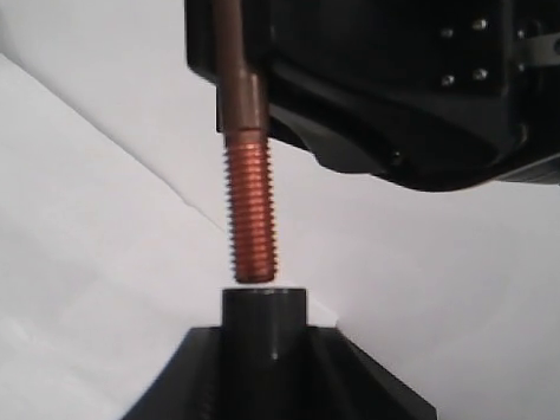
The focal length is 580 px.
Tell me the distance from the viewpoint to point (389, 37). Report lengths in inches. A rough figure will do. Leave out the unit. 5
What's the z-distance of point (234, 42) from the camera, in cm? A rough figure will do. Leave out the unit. 11
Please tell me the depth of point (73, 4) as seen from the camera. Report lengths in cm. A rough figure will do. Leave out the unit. 72
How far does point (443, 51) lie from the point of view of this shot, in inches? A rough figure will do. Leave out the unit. 5
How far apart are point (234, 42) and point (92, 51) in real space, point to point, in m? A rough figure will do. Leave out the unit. 0.70
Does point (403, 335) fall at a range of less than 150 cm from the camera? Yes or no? Yes.
